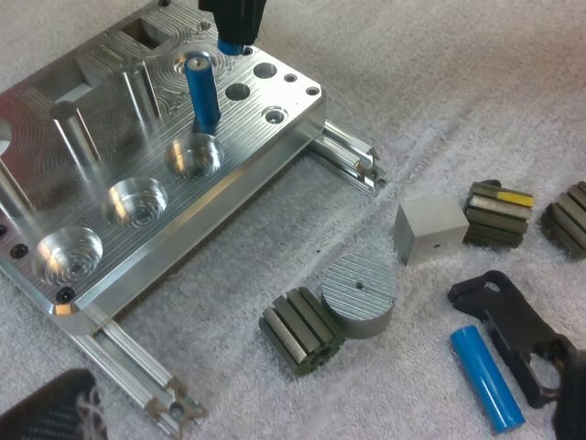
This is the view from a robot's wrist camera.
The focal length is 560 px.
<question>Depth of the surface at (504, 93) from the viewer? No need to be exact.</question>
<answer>Roughly 48 centimetres from the viewpoint.</answer>
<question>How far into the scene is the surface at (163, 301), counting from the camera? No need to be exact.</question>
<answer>37 centimetres or so.</answer>
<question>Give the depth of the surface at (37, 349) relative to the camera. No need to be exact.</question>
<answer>The depth is 35 centimetres.</answer>
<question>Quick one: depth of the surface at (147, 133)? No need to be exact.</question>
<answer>Maybe 38 centimetres.</answer>
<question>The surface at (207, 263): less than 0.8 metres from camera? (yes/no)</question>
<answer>yes</answer>
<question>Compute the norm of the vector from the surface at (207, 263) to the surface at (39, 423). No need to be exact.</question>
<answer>Close to 31 centimetres.</answer>
